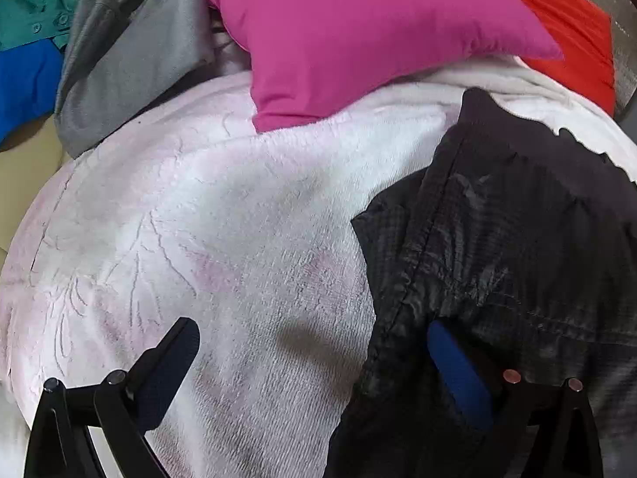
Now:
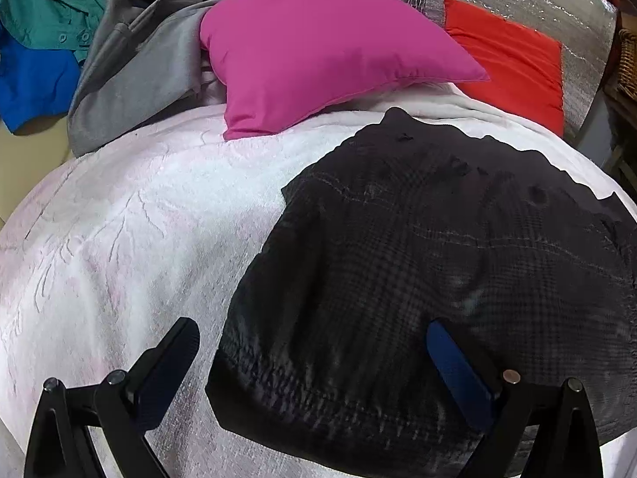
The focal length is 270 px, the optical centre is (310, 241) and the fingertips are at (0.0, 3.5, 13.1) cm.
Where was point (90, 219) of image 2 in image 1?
[98, 250]
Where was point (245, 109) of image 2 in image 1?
[281, 87]
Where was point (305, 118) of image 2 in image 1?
[361, 97]
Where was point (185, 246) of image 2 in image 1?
[229, 317]
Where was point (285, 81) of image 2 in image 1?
[335, 50]
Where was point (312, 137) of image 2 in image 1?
[378, 129]
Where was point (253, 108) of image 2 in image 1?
[292, 87]
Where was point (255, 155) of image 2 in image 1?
[304, 158]
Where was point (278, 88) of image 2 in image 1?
[326, 59]
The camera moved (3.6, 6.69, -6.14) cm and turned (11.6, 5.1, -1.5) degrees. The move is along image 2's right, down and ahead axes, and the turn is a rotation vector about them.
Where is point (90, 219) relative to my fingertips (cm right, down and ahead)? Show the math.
Match in image 1: (98, 250)
Lens distortion: too large to triangulate
Depth by eye ≈ 22.2 cm
Right of the camera ≈ -24.2 cm
Down from the camera ≈ -2.4 cm
From the fingertips = (right, down, depth) - fingertips = (-24.2, -2.4, 22.2) - (0.0, 3.5, 13.1) = (-24.2, -5.9, 9.1) cm
Would closing now pinch that exact spot? no
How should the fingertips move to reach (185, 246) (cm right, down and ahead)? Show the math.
Match in image 1: (229, 317)
Lens distortion: small
Corrected for the turn = (229, 317) rotated by (-11.6, -5.1, 1.5) degrees = (191, 382)
Parallax in y = 382 - 246 = 136 px
Pixels from centre = 382 - 241 = 141 px
Depth = (focal length * move down - pixels from centre * move ahead) / parallax = (270 * 6.69 - 141 * (-6.14)) / 136 = (1806.3 - (-865.74)) / 136 = 2672.04 / 136 = 19.6 cm
Right of the camera ≈ -9.8 cm
Down from the camera ≈ 0.4 cm
From the fingertips = (right, down, depth) - fingertips = (-9.8, 0.4, 19.6) - (0.0, 3.5, 13.1) = (-9.8, -3.1, 6.5) cm
Would closing now pinch that exact spot? no
